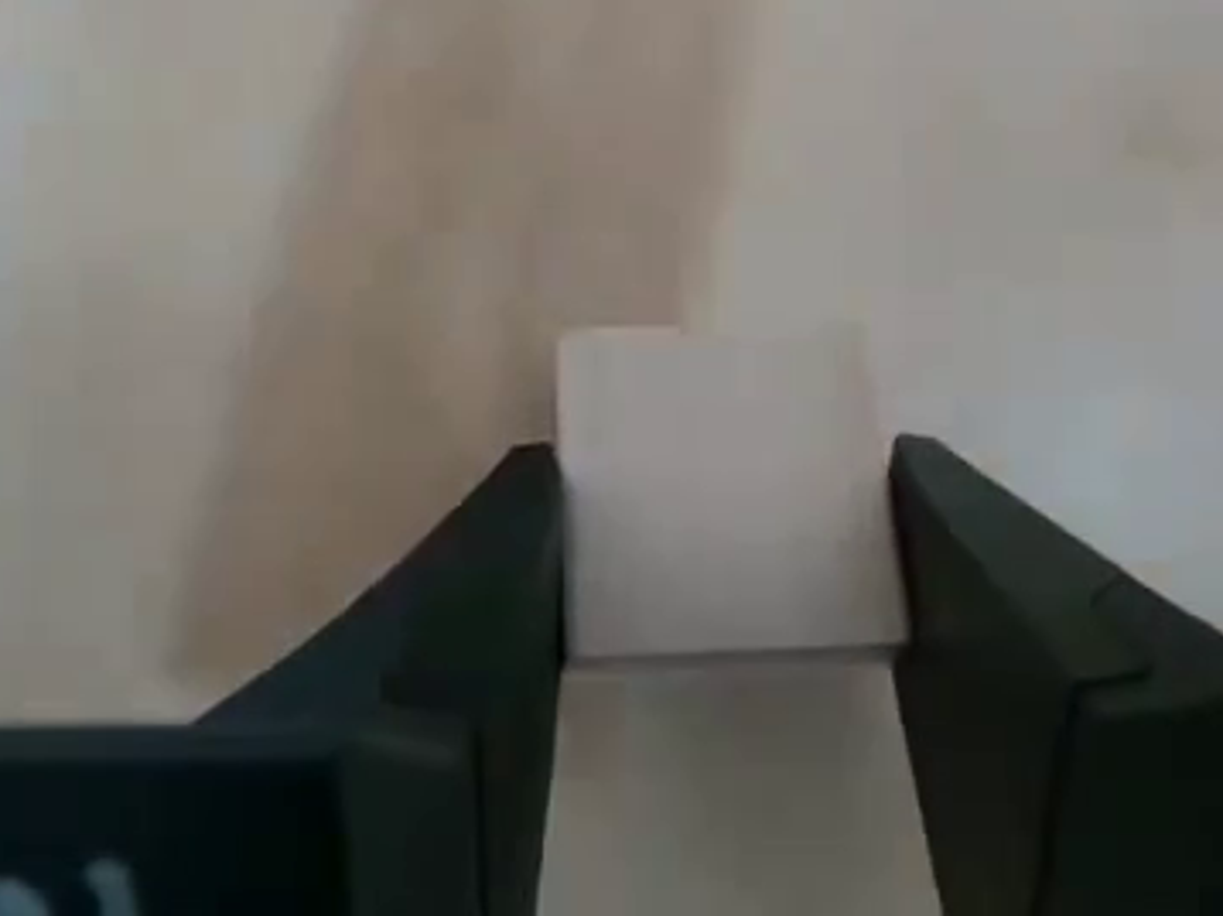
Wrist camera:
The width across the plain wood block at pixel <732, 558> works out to 2.7 cm.
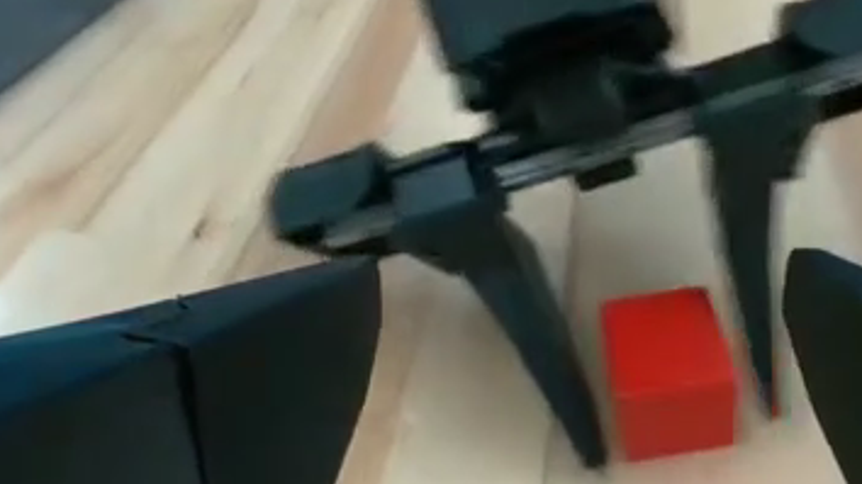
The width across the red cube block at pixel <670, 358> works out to 3.0 cm.
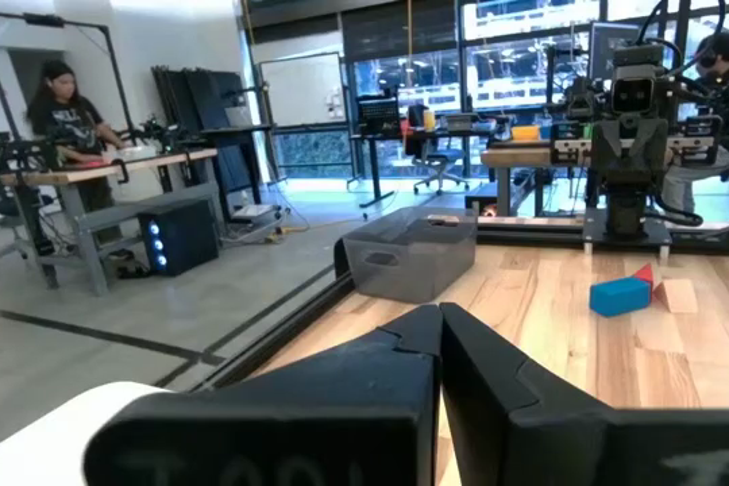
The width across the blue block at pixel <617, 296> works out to 4.0 cm.
